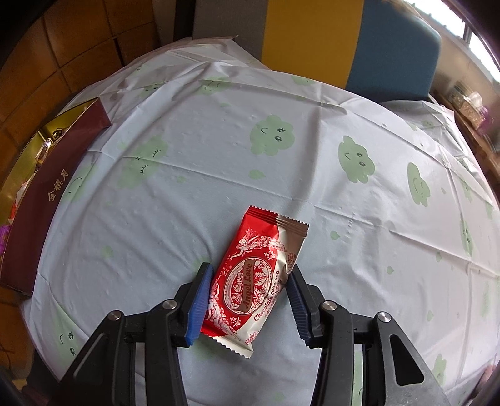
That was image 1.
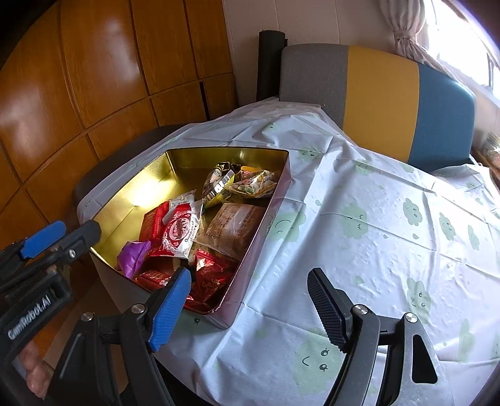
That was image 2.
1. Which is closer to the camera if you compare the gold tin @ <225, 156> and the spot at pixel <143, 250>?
spot at pixel <143, 250>
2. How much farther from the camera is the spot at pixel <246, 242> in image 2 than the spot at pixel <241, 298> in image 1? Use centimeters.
9.8
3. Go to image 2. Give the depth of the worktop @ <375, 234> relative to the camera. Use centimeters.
22.1
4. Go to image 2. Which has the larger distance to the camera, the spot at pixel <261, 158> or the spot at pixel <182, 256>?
spot at pixel <261, 158>
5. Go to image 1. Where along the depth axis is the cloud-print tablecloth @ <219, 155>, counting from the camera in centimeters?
16.5
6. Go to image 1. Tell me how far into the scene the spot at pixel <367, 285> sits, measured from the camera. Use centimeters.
11.7
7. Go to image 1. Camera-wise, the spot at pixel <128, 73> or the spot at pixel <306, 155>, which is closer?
spot at pixel <306, 155>
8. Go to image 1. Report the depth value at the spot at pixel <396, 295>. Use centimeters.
11.1
